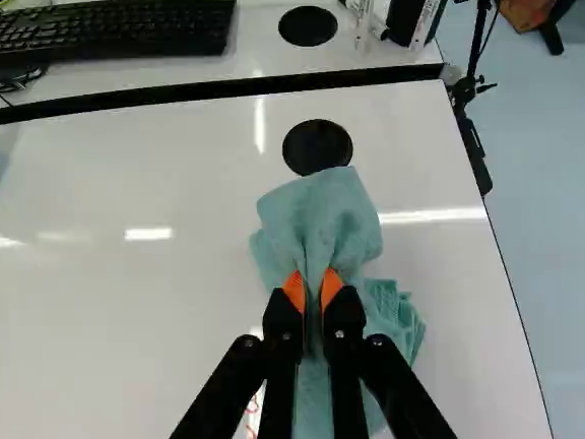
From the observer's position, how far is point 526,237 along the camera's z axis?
0.981m

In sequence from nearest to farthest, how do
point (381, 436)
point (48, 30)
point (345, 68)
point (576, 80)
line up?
point (381, 436) < point (345, 68) < point (48, 30) < point (576, 80)

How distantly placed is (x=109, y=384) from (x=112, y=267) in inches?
4.70

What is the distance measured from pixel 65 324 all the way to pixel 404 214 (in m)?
0.391

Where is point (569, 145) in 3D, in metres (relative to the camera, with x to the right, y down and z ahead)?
(1.398, -0.377, 1.120)

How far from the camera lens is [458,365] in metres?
0.215

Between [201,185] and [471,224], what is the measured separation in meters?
0.325

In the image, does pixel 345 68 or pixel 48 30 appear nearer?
pixel 345 68

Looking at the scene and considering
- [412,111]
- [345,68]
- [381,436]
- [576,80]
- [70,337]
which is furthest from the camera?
[576,80]

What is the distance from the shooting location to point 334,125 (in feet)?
1.073

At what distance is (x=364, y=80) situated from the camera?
1.186ft

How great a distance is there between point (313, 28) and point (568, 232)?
137.7 centimetres

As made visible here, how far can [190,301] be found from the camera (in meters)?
0.261

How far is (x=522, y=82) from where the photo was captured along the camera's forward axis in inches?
50.29

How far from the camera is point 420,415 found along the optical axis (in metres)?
0.080

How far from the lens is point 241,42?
0.394m

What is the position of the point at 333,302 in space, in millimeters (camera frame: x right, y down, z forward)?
(21, 43, 122)

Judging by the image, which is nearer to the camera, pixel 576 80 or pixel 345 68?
pixel 345 68

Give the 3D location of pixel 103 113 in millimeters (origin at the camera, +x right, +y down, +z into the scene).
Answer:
(-265, -148, 369)

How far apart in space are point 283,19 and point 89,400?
0.550 metres

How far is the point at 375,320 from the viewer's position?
17.1 centimetres

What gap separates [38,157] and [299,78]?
14.60 inches
